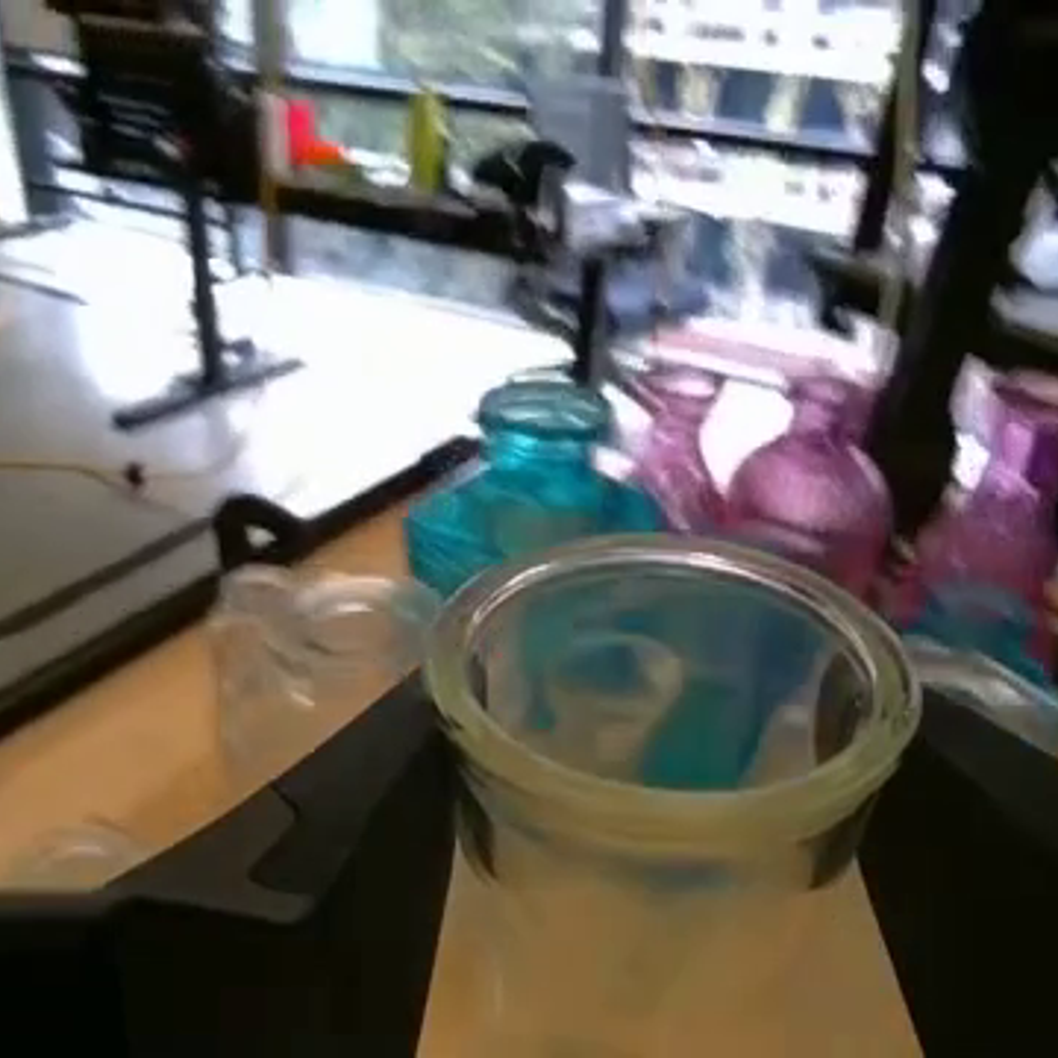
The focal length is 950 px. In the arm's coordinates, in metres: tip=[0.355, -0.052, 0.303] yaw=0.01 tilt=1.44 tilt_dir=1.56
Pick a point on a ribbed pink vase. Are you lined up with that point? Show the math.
Ribbed pink vase: pixel (806, 498)
Where the gripper would land if lowered straight down: (638, 743)
Gap right in the picture: about 0.083 m
Gap up in the picture: about 0.211 m
Picture right, in the arm's axes = (cos(yaw), sin(yaw)) = (cos(0.01), sin(0.01)) = (1.000, 0.010)
Picture up, in the arm's axes = (-sin(yaw), cos(yaw)) = (-0.010, 1.000)
Move = gap right * picture right + gap up * picture up = 0.083 * (1.000, 0.010) + 0.211 * (-0.010, 1.000) = (0.081, 0.212) m
Goal = tip + move = (0.355, -0.052) + (0.081, 0.212) = (0.436, 0.160) m
Distance to move = sqrt(0.081^2 + 0.212^2) = 0.227 m
Lined up (within 0.02 m)? 0.227 >= 0.02, so no
